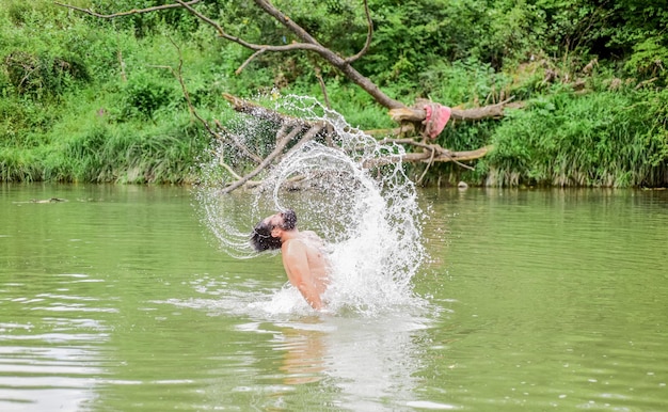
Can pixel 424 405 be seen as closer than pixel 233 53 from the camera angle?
Yes

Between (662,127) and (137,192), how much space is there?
38.7 feet

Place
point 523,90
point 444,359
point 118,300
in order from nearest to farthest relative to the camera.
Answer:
point 444,359
point 118,300
point 523,90

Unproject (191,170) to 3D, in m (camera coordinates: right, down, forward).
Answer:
(-3.56, -0.89, 25.64)

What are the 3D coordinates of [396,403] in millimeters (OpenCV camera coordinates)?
(332, 1053, 5461)

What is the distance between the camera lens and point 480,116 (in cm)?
2472

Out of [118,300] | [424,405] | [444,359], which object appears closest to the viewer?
[424,405]

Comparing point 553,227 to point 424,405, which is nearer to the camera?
point 424,405

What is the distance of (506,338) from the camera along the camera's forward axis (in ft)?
23.9

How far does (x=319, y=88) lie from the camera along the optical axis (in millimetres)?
27906

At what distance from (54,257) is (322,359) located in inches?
236

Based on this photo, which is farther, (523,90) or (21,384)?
(523,90)

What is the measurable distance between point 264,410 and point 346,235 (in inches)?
337

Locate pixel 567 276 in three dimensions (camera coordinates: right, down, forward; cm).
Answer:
(238, 72, 1048)

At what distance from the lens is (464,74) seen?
2673 centimetres

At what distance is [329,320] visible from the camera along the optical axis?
8.16 meters

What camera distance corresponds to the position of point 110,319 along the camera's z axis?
26.3 feet

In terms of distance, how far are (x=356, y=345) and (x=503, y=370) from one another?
1226 mm

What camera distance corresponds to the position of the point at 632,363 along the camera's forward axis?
21.5ft

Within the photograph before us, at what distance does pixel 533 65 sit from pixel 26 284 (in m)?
19.2

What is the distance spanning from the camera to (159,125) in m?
26.9

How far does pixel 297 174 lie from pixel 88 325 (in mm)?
14640

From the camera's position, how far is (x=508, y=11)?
1138 inches
